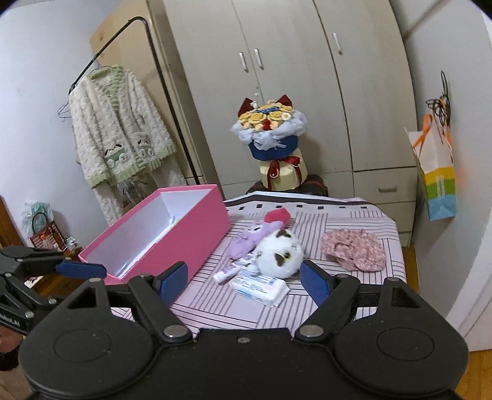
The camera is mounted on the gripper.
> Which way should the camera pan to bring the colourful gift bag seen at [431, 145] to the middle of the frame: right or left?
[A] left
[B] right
[B] right
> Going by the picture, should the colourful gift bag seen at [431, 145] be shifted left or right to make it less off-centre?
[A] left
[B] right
[A] left
